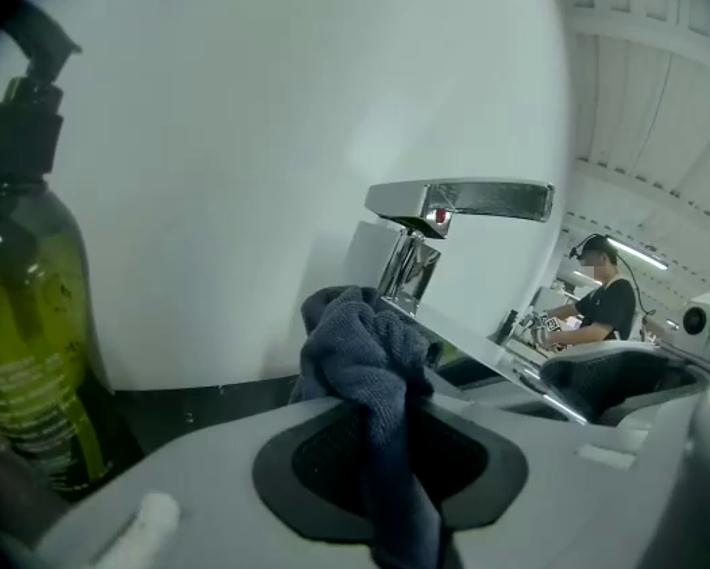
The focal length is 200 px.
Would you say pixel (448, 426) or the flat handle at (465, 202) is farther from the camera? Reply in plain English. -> The flat handle at (465, 202) is the more distant one.
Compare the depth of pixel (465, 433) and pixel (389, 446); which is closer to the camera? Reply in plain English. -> Going with pixel (465, 433).
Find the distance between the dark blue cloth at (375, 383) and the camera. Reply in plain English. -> About 9.0 centimetres.
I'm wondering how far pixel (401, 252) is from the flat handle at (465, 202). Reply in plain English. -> About 4.1 centimetres.
